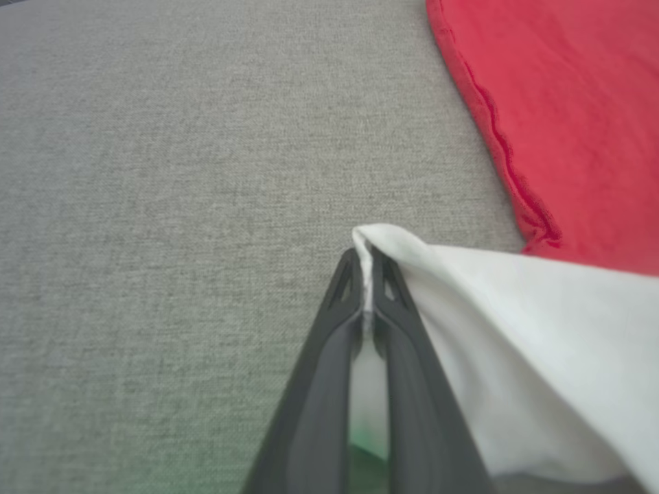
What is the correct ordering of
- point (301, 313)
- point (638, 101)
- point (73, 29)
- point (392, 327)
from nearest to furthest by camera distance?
point (392, 327)
point (301, 313)
point (638, 101)
point (73, 29)

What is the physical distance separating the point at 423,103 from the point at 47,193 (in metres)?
0.157

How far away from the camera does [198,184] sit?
127mm

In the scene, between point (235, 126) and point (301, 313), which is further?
point (235, 126)

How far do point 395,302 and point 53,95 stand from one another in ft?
0.644

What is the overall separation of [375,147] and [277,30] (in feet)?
0.378

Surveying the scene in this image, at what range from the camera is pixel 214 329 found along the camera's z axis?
3.93 inches

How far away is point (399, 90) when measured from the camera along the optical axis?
5.99 inches

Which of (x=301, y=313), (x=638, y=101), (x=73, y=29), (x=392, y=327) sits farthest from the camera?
(x=73, y=29)

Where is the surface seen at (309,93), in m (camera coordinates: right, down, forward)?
(-0.009, -0.072, 0.154)

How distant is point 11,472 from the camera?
8.6 cm

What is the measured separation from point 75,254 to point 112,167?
4.0 centimetres

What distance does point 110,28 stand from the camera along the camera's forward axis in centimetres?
20.7

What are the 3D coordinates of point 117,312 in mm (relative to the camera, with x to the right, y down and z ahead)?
(-63, 20, 104)

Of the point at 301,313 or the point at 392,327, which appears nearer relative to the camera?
the point at 392,327

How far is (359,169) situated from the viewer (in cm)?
12.7

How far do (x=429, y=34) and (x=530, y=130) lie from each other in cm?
9.5

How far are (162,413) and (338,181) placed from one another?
0.293 ft

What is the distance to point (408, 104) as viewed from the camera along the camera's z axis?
0.146 m

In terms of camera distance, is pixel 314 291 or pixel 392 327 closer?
pixel 392 327

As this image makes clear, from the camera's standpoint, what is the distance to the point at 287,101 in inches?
5.95

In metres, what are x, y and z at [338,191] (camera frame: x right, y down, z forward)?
(0.003, -0.020, 0.122)

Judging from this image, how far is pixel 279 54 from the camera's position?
0.174 meters
